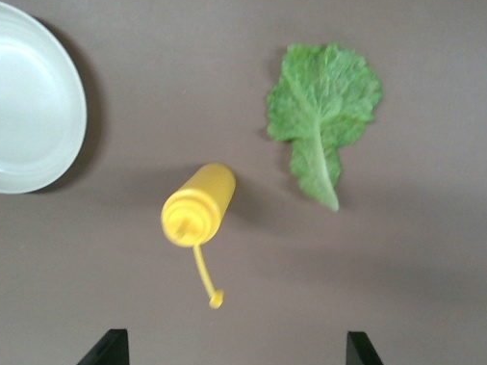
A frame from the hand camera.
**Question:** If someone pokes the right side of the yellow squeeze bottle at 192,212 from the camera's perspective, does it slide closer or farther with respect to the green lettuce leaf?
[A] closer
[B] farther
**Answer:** B

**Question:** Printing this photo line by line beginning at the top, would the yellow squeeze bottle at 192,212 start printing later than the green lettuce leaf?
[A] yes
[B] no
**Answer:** A

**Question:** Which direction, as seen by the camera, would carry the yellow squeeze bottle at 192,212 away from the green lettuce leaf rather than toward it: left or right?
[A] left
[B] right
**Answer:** A

